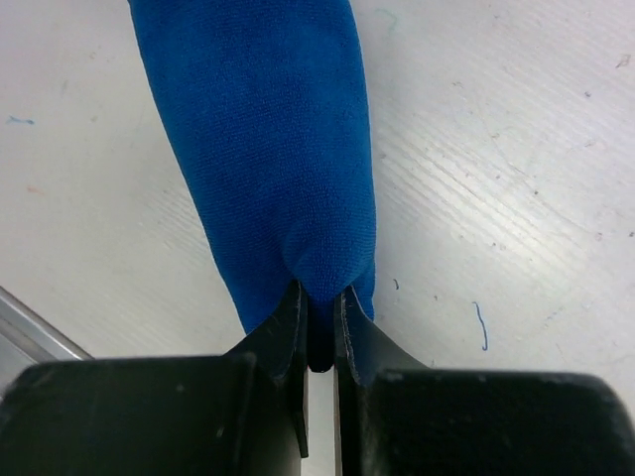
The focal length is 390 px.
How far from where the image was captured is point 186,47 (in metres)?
0.129

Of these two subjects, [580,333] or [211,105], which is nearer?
[211,105]

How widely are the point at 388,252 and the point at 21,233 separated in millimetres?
197

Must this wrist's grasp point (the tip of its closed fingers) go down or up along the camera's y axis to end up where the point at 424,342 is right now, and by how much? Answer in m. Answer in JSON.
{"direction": "down", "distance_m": 0.029}

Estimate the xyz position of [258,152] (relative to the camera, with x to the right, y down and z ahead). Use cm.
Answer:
(-2.2, -3.1, 12.9)

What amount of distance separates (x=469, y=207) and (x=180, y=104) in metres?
0.130

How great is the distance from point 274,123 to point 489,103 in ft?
0.351

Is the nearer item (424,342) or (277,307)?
(277,307)

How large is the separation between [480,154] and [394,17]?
2.98 inches

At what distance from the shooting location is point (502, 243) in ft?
0.592

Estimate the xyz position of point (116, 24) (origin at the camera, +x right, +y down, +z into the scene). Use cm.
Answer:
(-10.7, -11.2, 19.6)

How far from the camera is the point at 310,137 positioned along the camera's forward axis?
5.17 inches

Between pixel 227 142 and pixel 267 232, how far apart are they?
0.107 ft

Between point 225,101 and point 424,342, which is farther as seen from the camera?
point 424,342

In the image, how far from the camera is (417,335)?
18.7 centimetres

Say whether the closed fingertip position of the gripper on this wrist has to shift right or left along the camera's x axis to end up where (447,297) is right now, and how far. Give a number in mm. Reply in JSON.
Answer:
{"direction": "right", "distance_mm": 59}

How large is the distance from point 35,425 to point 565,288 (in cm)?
19.9

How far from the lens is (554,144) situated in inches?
6.92

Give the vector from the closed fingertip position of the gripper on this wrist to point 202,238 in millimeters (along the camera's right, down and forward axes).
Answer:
(-61, -21, 48)

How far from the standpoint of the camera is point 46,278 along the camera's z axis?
209mm

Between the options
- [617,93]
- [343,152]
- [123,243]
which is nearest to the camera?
[343,152]

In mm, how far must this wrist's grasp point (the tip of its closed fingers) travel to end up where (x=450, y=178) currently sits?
83

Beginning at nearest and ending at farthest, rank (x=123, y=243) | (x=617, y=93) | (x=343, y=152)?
(x=343, y=152) < (x=617, y=93) < (x=123, y=243)

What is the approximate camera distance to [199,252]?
0.198 metres

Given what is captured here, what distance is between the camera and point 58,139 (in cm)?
20.4

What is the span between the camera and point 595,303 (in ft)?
0.581

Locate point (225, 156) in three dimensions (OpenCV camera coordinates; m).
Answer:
(-0.033, -0.029, 0.130)
